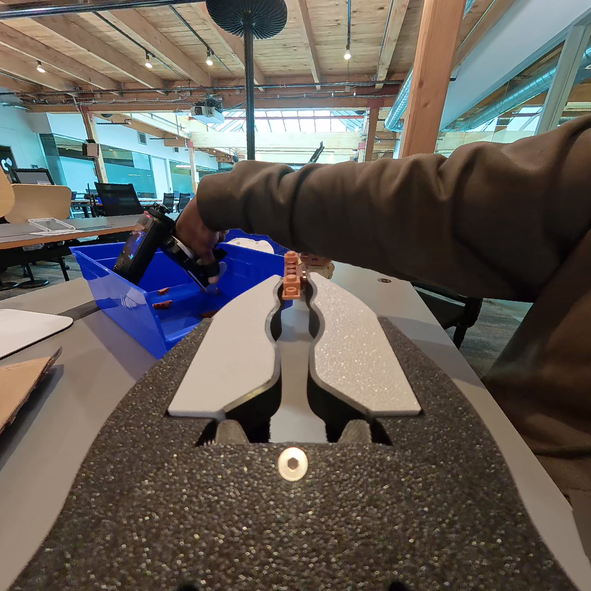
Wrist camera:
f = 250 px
In this picture, how far from the camera is the surface at x=529, y=70? Give it in centimetres.
Answer:
309.2 centimeters.
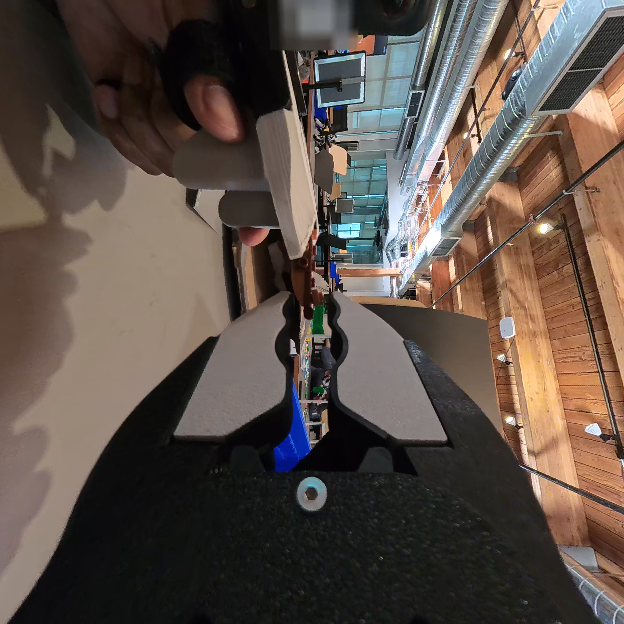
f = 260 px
In this picture, how far from the camera is the surface at x=441, y=253? Give it in centimetres.
Answer:
466.5 centimeters.
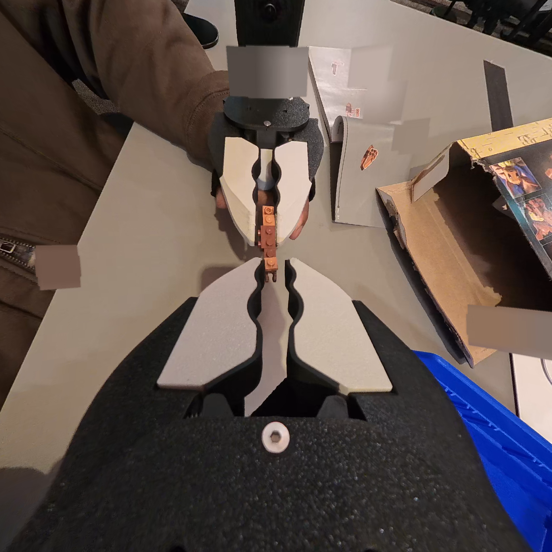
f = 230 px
In this picture, how far from the camera is the surface at x=19, y=97? Give it in centimetres.
Answer:
22.2 centimeters.
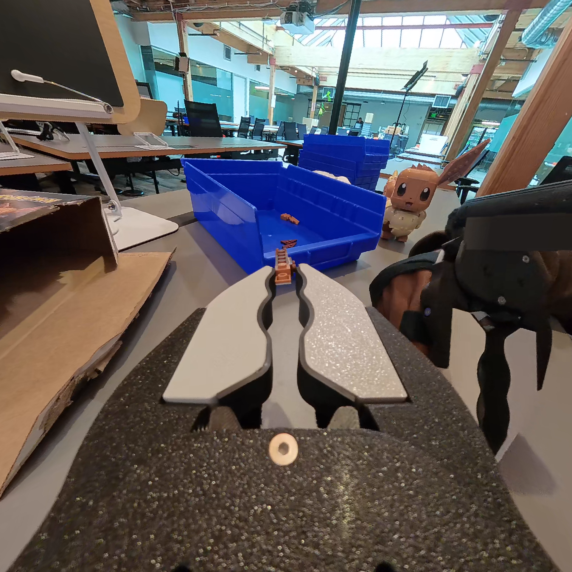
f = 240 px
In this picture, how far from the camera is the surface at x=117, y=264? Give it in centimetres.
Answer:
29.9 centimeters.
